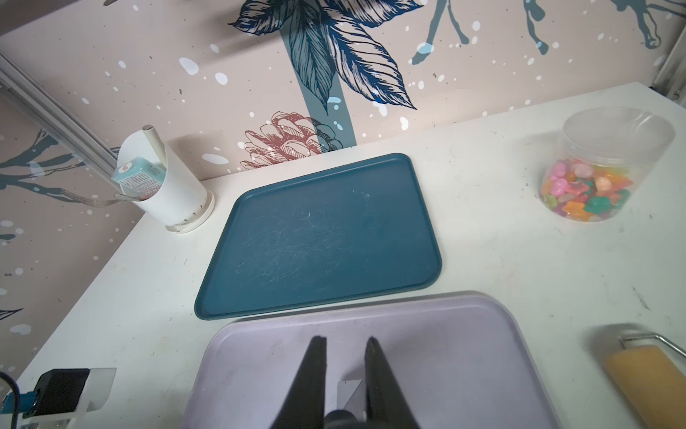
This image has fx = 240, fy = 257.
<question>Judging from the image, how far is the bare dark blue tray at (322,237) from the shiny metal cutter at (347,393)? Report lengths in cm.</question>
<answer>33.7 cm.</answer>
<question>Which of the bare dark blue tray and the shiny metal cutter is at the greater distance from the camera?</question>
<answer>The bare dark blue tray.</answer>
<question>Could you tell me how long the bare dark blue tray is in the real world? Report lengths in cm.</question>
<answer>38.4 cm.</answer>
